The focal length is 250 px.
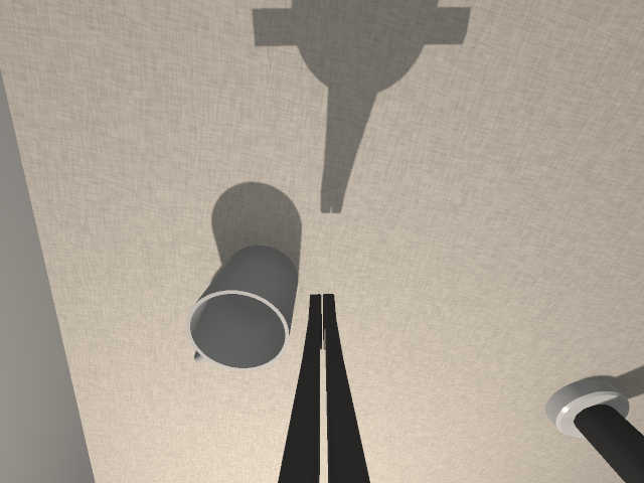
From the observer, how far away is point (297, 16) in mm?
183

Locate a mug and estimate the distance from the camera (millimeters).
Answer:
(244, 318), 255 millimeters

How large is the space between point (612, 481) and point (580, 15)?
2.243 feet

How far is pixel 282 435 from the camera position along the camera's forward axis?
36.6 centimetres

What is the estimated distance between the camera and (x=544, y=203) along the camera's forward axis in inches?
9.31

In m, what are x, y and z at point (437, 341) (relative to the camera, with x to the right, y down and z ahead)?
(0.140, 0.122, 0.300)

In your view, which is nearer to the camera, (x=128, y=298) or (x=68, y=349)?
(x=128, y=298)

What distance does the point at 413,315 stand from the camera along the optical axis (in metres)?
0.285

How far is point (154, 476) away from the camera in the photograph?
15.95 inches

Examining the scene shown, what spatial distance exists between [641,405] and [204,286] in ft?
1.983

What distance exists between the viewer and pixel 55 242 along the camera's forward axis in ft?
0.819

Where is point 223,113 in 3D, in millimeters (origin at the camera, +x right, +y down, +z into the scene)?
(-82, -107, 207)

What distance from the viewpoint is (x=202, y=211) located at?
0.238m

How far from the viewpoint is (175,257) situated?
25.6 centimetres

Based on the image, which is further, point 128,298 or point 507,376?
point 507,376

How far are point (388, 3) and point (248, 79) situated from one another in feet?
0.387

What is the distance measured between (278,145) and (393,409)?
1.215 ft
